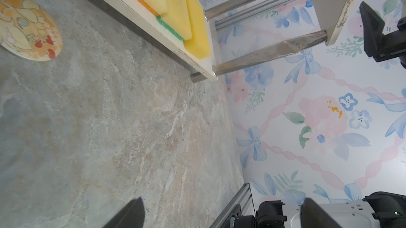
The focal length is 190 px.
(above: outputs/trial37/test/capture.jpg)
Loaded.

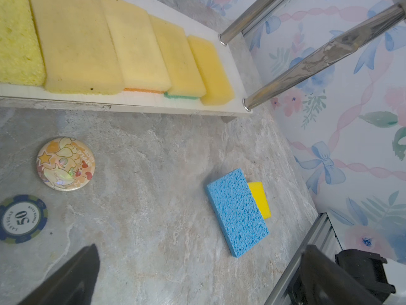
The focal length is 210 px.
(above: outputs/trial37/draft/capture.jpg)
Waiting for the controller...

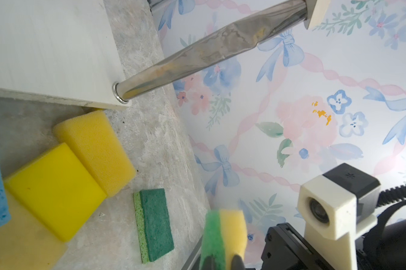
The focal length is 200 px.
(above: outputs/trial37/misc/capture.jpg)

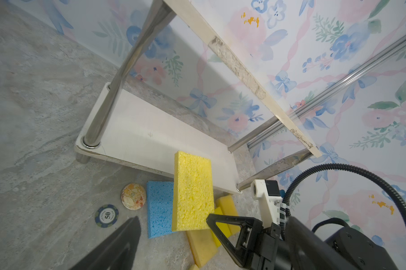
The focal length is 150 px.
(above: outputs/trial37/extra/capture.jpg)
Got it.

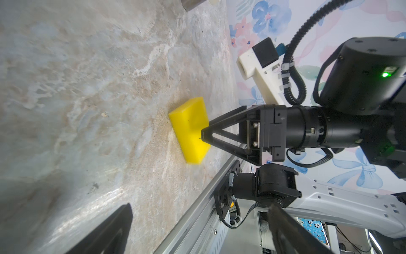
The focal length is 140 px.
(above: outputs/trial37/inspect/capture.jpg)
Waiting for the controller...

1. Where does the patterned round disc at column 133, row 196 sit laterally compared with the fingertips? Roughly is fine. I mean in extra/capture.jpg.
176 mm to the left
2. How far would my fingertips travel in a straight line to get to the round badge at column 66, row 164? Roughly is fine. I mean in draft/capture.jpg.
202 mm
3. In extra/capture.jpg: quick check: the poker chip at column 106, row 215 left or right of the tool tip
left
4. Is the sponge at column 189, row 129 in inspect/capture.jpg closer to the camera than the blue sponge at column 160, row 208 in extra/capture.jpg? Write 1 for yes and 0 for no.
1
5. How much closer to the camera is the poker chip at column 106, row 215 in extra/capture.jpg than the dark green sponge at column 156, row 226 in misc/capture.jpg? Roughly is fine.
72 mm
